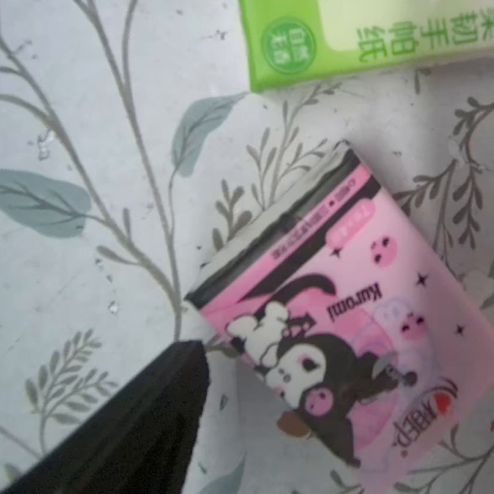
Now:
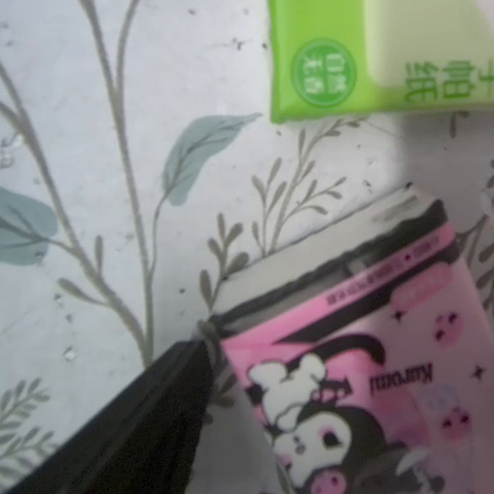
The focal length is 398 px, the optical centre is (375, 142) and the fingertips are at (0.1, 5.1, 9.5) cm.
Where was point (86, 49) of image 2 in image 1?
[96, 54]
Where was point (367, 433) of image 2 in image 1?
[338, 352]
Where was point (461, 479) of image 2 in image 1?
[430, 369]
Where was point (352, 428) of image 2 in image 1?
[324, 350]
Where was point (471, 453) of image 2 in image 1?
[434, 346]
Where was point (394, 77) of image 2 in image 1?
[348, 42]
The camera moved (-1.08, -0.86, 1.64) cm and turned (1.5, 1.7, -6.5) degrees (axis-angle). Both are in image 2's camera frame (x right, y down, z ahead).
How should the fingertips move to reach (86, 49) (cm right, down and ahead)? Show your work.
Same point in image 1: (96, 54)
Lens distortion: small
Corrected for the turn = (96, 54) rotated by (-1.5, -1.7, 6.5) degrees = (91, 31)
Parallax in y = 31 - 49 = -18 px
Pixels from centre = 31 - 142 = -111 px
Depth = (focal length * move down - pixels from centre * move ahead) / parallax = (398 * (-0.86) - (-111) * 1.64) / (-18) = (-342.28 - (-182.04)) / (-18) = -160.24 / (-18) = 8.9 cm
Right of the camera ≈ -6.5 cm
Down from the camera ≈ -1.9 cm
From the fingertips = (right, down, depth) - fingertips = (-6.5, -1.9, 8.9) - (0.1, 5.1, 9.5) = (-6.6, -7.0, -0.6) cm
Between the fingers? no
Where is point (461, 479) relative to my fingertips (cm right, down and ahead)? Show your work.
Same point in image 1: (430, 369)
Lens distortion: small
Corrected for the turn = (430, 369) rotated by (-1.5, -1.7, 6.5) degrees = (392, 387)
Parallax in y = 387 - 479 = -92 px
Pixels from centre = 387 - 142 = 245 px
Depth = (focal length * move down - pixels from centre * move ahead) / parallax = (398 * (-0.86) - 245 * 1.64) / (-92) = (-342.28 - 401.8) / (-92) = -744.08 / (-92) = 8.1 cm
Right of the camera ≈ 1.7 cm
Down from the camera ≈ 6.4 cm
From the fingertips = (right, down, depth) - fingertips = (1.7, 6.4, 8.1) - (0.1, 5.1, 9.5) = (1.6, 1.3, -1.4) cm
Between the fingers? yes
